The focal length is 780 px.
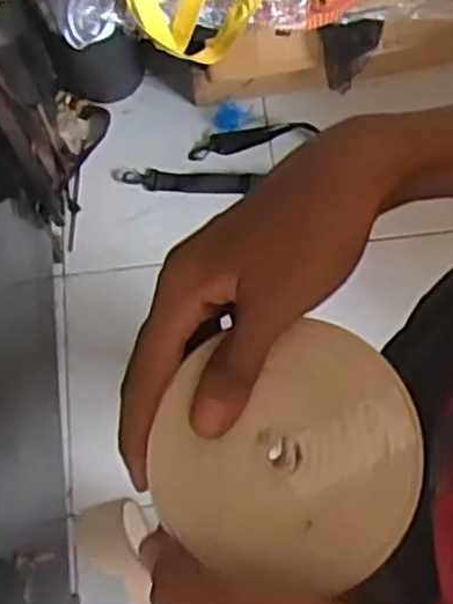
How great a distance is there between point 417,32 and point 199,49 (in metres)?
0.445

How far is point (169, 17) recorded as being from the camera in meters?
1.037

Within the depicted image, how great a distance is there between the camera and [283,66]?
50.35 inches

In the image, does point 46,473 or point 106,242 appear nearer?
point 46,473

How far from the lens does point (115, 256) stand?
139.7cm

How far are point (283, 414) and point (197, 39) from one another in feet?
2.936

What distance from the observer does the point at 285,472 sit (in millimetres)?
315

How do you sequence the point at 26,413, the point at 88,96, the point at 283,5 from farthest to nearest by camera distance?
the point at 88,96 > the point at 26,413 > the point at 283,5

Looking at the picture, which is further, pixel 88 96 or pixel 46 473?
pixel 88 96

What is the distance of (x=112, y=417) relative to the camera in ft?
4.135

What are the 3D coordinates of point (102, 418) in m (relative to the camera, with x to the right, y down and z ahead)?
(-0.192, 0.177, 1.256)

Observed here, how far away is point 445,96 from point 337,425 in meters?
1.315

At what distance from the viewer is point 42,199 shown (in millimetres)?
1152

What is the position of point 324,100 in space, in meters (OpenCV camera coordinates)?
(0.177, -0.363, 1.366)

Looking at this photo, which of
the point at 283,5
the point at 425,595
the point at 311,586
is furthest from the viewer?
the point at 283,5

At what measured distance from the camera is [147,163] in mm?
1407

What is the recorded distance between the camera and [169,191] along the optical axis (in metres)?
1.405

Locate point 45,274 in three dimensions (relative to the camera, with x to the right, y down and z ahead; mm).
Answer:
(-293, -47, 1284)

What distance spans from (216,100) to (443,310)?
39.60 inches

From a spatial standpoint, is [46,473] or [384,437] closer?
[384,437]

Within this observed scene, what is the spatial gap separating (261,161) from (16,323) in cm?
51.2

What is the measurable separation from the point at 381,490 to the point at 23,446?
987 mm

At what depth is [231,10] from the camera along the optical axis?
1.034m
